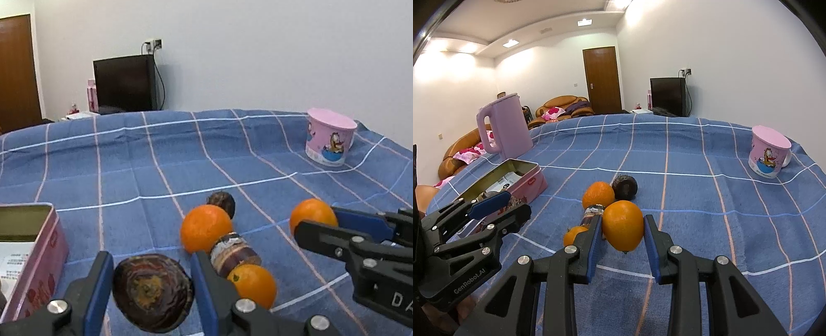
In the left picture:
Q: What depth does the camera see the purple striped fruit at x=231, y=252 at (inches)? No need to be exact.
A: The purple striped fruit at x=231, y=252 sits about 7 in away.
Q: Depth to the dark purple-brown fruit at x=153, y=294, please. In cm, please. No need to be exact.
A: Roughly 10 cm from the viewpoint.
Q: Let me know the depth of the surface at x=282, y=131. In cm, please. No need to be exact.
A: It's 50 cm away.
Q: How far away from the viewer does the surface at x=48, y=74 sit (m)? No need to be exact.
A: Estimated at 3.19 m.
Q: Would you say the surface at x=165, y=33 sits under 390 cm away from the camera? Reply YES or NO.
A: YES
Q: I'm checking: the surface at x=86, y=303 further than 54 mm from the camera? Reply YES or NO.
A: YES
